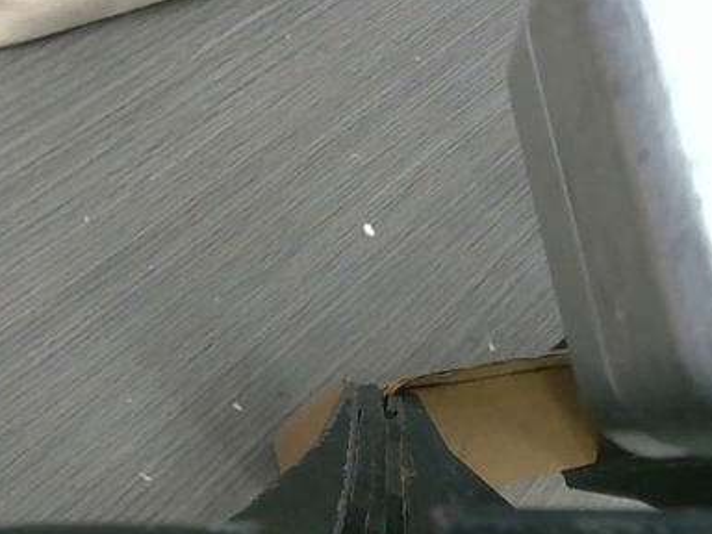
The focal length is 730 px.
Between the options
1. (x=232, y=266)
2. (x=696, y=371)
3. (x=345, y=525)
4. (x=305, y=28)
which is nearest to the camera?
(x=696, y=371)

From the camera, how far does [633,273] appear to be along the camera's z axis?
46mm

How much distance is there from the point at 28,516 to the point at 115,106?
0.447ft

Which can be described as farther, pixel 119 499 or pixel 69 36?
pixel 69 36

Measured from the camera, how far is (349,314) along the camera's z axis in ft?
0.836

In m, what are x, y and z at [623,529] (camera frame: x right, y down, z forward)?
(0.013, 0.012, 0.033)

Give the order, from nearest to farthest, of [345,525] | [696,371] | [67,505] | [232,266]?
1. [696,371]
2. [345,525]
3. [67,505]
4. [232,266]

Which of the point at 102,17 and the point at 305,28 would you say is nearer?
the point at 102,17

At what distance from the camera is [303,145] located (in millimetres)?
273

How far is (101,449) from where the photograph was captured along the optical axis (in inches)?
8.57

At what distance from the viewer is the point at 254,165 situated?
0.265m

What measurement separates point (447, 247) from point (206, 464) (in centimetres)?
11.8

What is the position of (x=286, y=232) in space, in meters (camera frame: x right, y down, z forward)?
(-0.024, -0.012, 0.259)

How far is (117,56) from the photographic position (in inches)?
10.47

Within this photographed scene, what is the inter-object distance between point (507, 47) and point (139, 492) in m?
0.232

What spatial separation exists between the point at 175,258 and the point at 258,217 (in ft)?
0.106

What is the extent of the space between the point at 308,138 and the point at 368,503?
20.5 cm

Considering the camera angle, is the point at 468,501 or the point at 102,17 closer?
the point at 468,501

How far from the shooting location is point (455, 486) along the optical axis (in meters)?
0.091

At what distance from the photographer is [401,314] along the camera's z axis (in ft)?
0.854

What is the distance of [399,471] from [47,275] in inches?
6.74

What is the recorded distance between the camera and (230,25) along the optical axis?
0.930 ft

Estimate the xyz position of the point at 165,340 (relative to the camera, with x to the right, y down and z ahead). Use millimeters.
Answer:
(-60, 24, 235)
